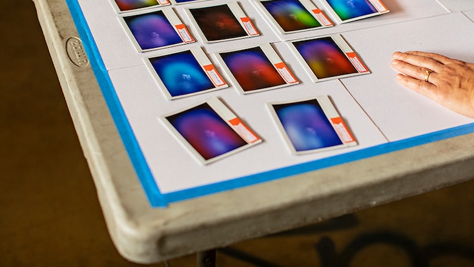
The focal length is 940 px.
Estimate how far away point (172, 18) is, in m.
1.383
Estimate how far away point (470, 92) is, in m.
1.269
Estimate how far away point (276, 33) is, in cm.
138.1
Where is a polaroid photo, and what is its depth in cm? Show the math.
Pixel: (210, 131)
Opposite edges: (161, 118), (260, 141)
Size in pixels = √((260 - 161)² + (141 - 118)²) = 102 px
Actual size ≈ 13.0 cm
Depth = focal length × actual size / size in pixels = 940 × 13.0 / 102 = 119.8 cm
